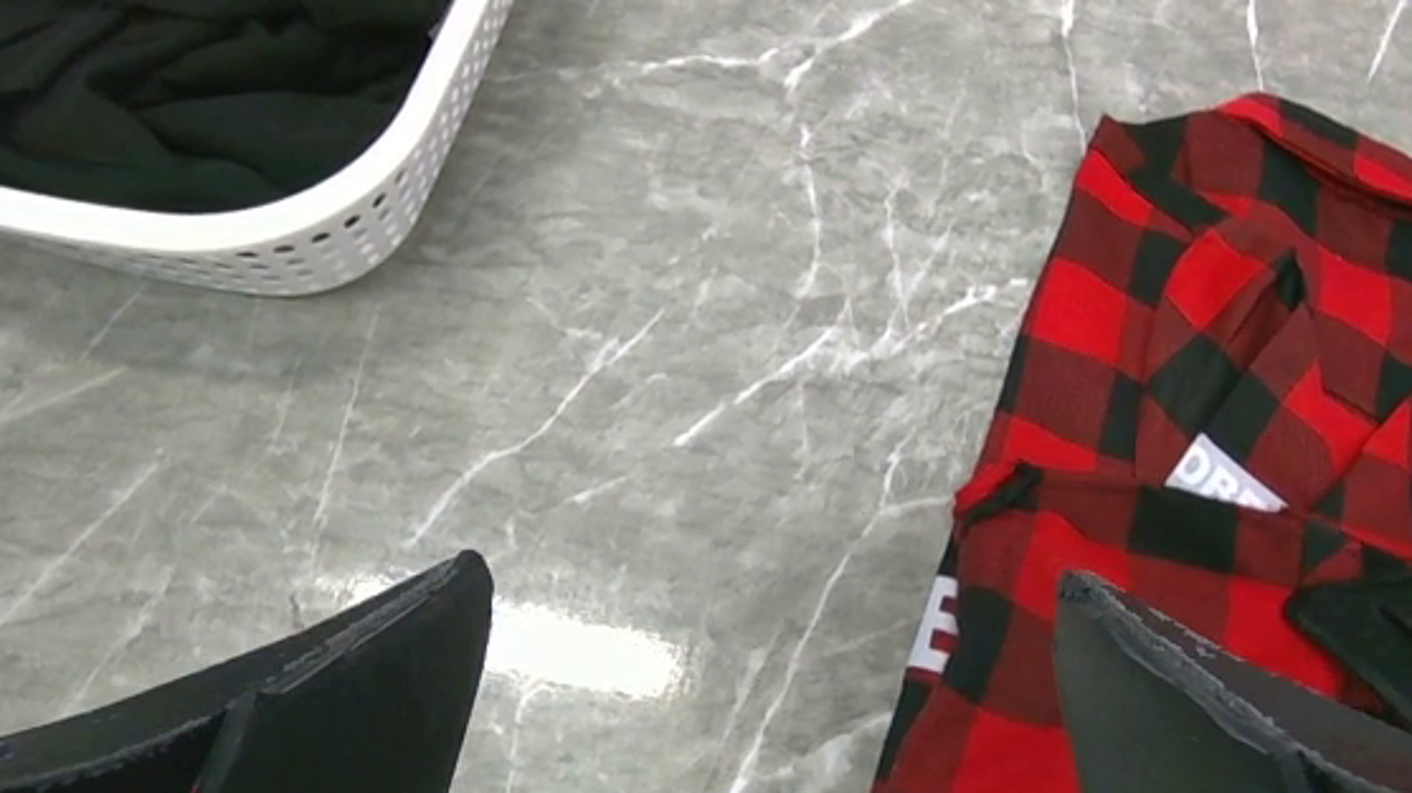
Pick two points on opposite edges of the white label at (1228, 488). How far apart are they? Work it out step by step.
Physical size ~ 3.9 cm
Opposite edges: (1182, 457), (1262, 511)
Size in pixels = sqrt((1262 - 1182)**2 + (511 - 457)**2) = 97 px
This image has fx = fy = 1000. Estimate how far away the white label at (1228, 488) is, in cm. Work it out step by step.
Distance = focal length * physical size / size in pixels = 1000 * 3.9 / 97 = 40.2 cm
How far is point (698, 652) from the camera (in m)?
0.36
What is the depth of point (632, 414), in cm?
38.5
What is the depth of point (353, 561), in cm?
35.2
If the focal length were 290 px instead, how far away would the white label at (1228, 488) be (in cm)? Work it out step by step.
Distance = focal length * physical size / size in pixels = 290 * 3.9 / 97 = 11.7 cm
